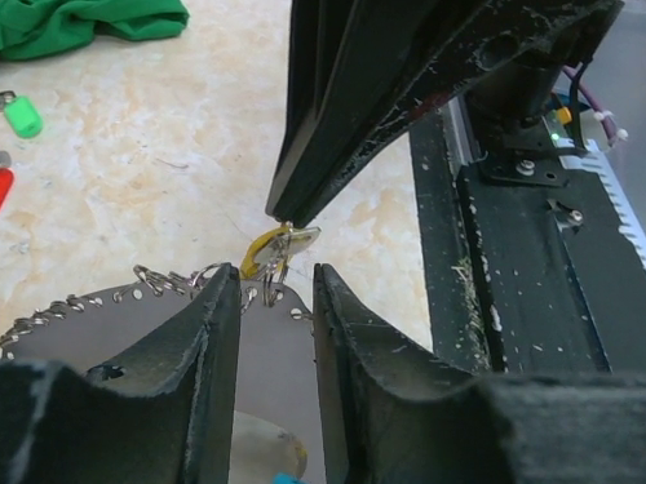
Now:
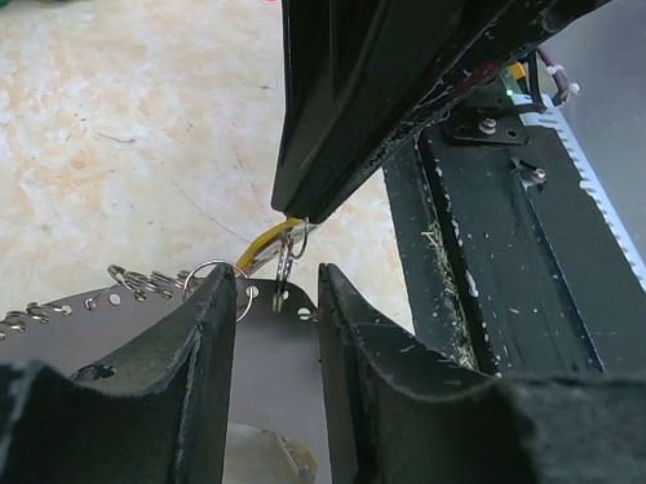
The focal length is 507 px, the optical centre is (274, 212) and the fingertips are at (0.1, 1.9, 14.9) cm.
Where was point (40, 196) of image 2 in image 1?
[101, 211]
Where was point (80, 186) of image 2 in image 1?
[136, 204]
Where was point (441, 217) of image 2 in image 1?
[472, 253]
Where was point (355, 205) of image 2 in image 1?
[387, 236]
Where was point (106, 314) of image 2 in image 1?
[130, 307]
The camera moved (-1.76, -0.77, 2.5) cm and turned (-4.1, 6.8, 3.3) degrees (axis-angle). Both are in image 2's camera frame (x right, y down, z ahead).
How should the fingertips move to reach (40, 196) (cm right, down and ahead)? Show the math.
In image 1: (101, 211)
Lens distortion: small, but the point shifts too little to triangulate reliably
Estimated depth ≈ 31.1 cm
Right of the camera = (x - centre x) × depth / focal length = (40 - 274) × 31.1 / 507 = -14.4 cm
Down from the camera = (y - centre y) × depth / focal length = (196 - 212) × 31.1 / 507 = -1.0 cm
From the fingertips = (right, down, depth) - fingertips = (-14.4, -1.0, 31.1) - (0.1, 1.9, 14.9) = (-14.5, -2.9, 16.2) cm
Between the fingers? no
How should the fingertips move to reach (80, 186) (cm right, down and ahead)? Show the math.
In image 1: (136, 204)
Lens distortion: small, but the point shifts too little to triangulate reliably
Estimated depth ≈ 32.0 cm
Right of the camera = (x - centre x) × depth / focal length = (80 - 274) × 32.0 / 507 = -12.2 cm
Down from the camera = (y - centre y) × depth / focal length = (186 - 212) × 32.0 / 507 = -1.6 cm
From the fingertips = (right, down, depth) - fingertips = (-12.2, -1.6, 32.0) - (0.1, 1.9, 14.9) = (-12.3, -3.5, 17.1) cm
Between the fingers? no
